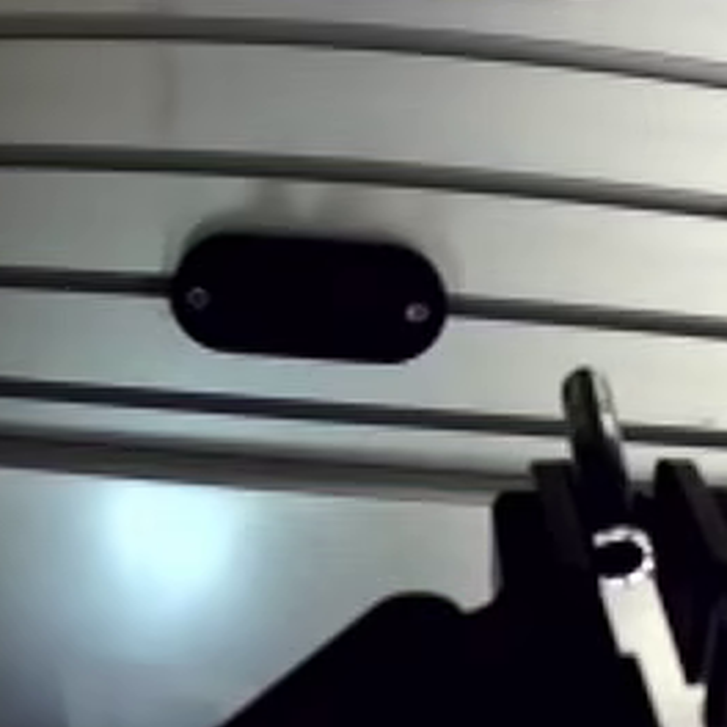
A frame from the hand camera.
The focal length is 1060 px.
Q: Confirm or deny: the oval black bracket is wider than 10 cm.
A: No
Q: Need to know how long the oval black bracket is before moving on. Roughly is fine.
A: Looks like 11 cm.
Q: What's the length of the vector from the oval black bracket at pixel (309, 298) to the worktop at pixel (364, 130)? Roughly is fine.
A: They're about 6 cm apart.
